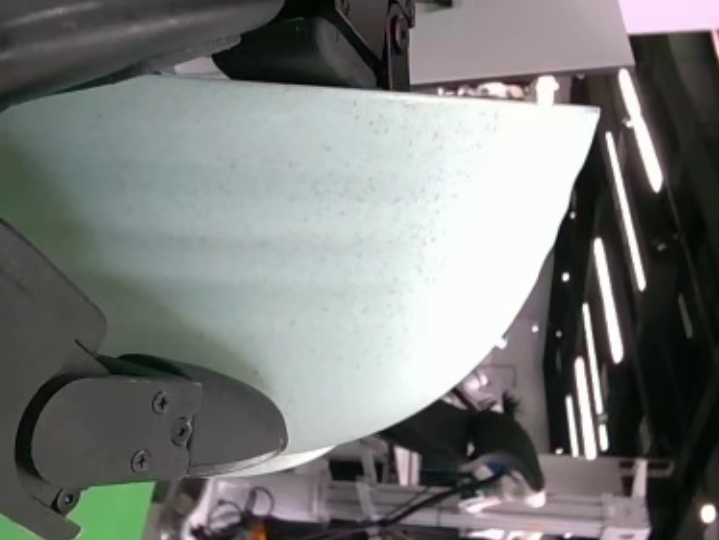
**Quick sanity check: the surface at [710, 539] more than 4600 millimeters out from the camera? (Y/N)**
Y.

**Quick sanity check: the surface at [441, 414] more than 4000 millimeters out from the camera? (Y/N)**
N.

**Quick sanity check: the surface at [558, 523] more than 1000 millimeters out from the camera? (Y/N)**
Y.

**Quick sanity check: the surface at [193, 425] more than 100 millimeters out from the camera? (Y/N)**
Y.

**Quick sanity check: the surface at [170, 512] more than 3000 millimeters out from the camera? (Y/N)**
N.

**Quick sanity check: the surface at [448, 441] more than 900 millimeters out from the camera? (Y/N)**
Y.

